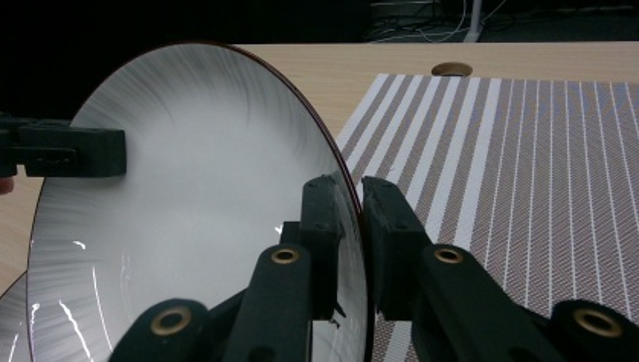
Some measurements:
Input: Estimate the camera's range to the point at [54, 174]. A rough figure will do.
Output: It's roughly 16 centimetres from the lens.
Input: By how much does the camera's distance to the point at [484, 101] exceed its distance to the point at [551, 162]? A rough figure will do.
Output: That's about 8 centimetres.
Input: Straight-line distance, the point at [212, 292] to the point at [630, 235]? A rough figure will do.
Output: 27 centimetres or so.
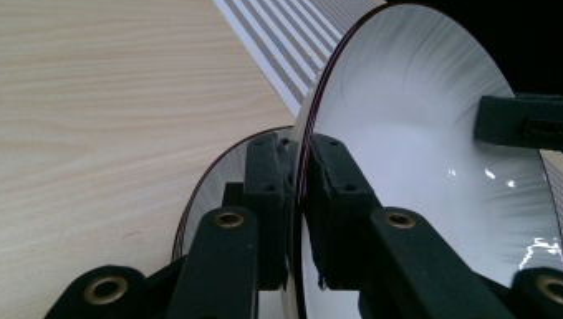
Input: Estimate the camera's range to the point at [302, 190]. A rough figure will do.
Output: It's roughly 9 centimetres from the lens.
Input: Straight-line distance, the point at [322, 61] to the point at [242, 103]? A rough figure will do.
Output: 13 centimetres or so.
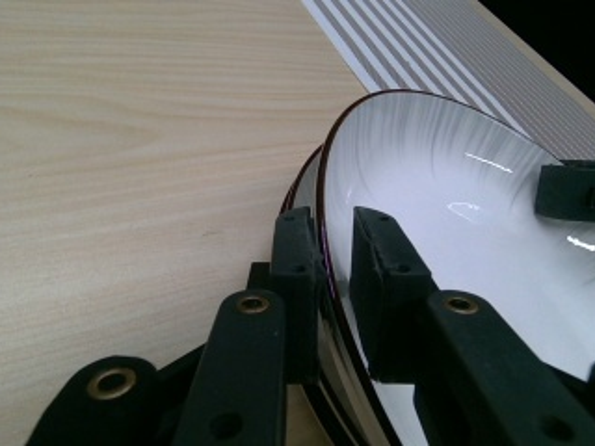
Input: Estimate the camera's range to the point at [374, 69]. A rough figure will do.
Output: It's roughly 31 centimetres from the lens.
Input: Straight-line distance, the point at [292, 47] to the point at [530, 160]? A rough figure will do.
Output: 18 centimetres or so.
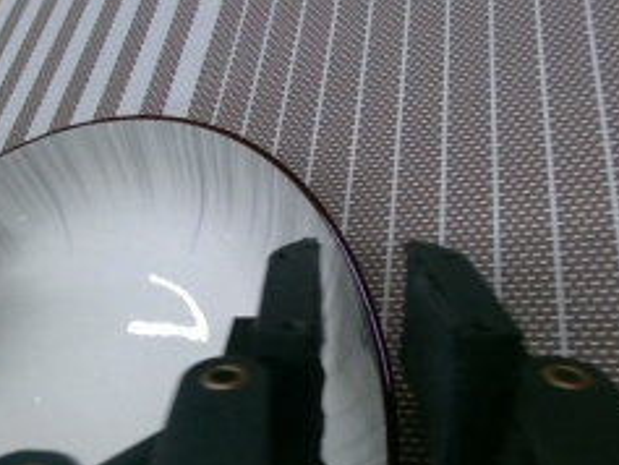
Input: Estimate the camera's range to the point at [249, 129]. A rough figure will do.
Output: It's roughly 18 centimetres from the lens.
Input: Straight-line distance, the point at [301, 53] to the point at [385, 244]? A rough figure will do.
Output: 8 centimetres or so.
